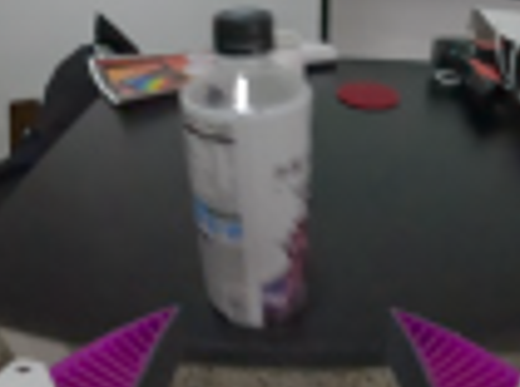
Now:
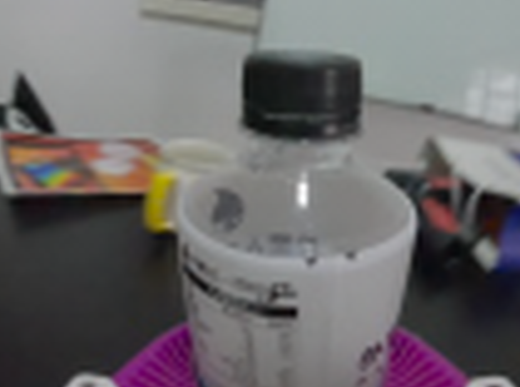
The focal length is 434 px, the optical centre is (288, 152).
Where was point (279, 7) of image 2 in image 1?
out of view
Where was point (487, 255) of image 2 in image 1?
out of view
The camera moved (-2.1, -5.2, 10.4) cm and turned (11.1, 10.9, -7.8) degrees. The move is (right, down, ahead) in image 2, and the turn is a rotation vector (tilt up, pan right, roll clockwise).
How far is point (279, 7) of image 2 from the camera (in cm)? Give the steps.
In image 1: out of view, so can't triangulate
Depth by eye: about 90.3 cm
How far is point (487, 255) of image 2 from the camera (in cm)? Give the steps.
In image 1: out of view, so can't triangulate
Depth by eye: about 53.6 cm
